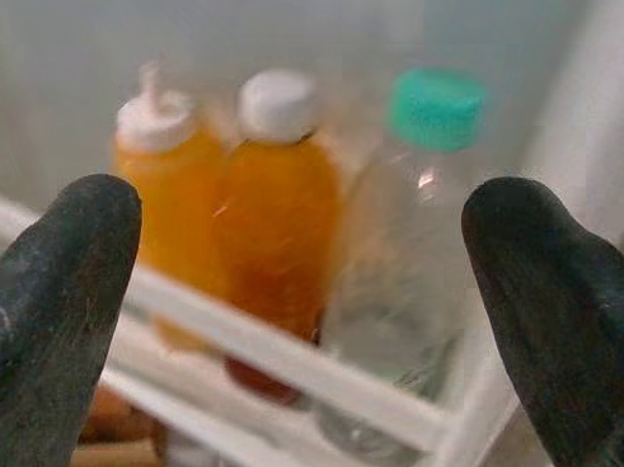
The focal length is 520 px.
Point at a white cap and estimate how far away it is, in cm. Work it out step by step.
Pixel: (278, 98)
Opposite edges: (239, 106), (317, 106)
Size in the image = 317 - 239 = 78 px
True size ≈ 3.0 cm
Distance from the camera = focal length × true size / size in the image = 520 × 3.0 / 78 = 20.0 cm
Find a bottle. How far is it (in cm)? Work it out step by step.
Pixel: (278, 211)
Opposite edges: (220, 194), (338, 211)
Size in the image = √((338 - 220)² + (211 - 194)²) = 119 px
True size ≈ 5.2 cm
Distance from the camera = focal length × true size / size in the image = 520 × 5.2 / 119 = 22.7 cm
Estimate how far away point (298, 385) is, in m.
0.210
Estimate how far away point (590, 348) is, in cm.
6.5
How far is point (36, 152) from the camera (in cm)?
35.5
